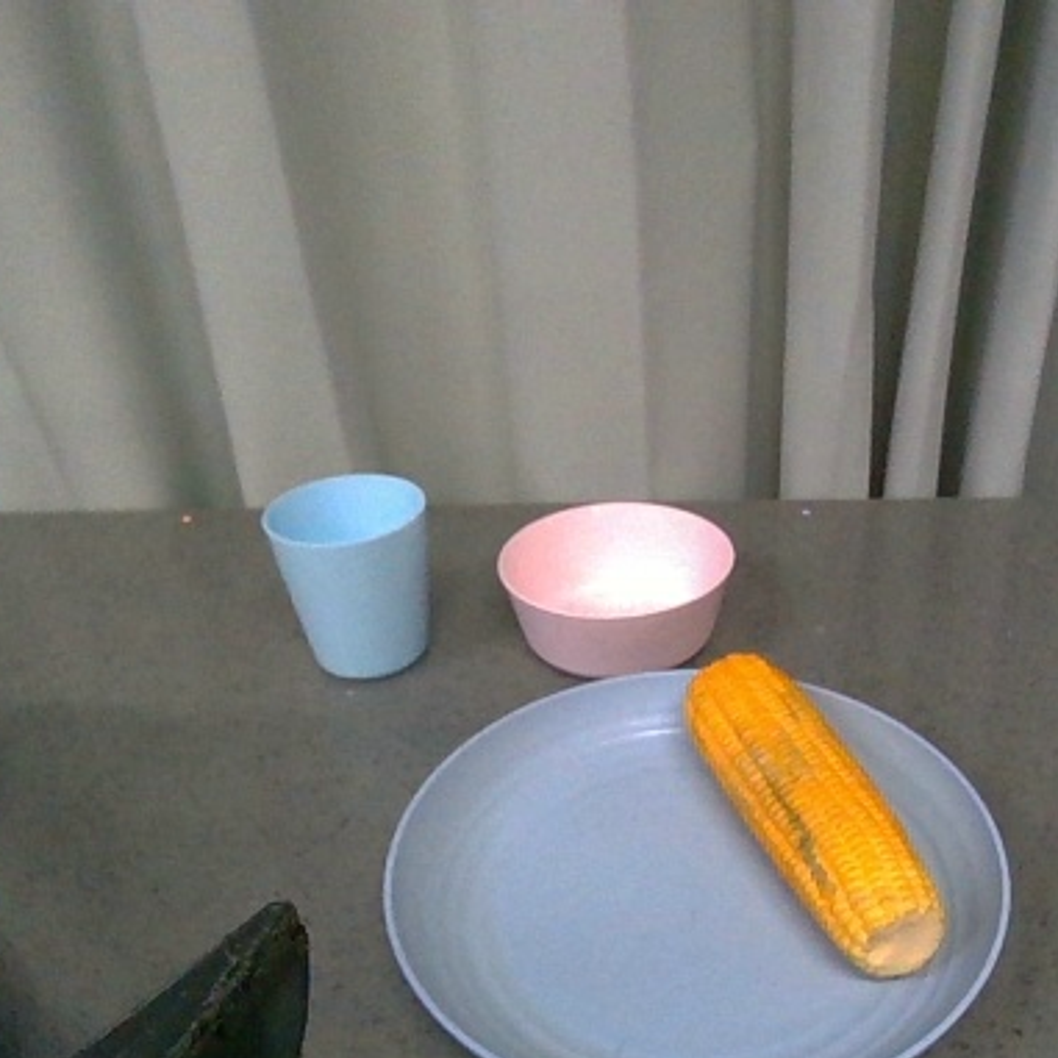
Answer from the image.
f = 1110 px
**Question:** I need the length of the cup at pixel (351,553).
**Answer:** About 4.0 inches

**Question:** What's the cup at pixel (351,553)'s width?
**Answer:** About 2.6 inches

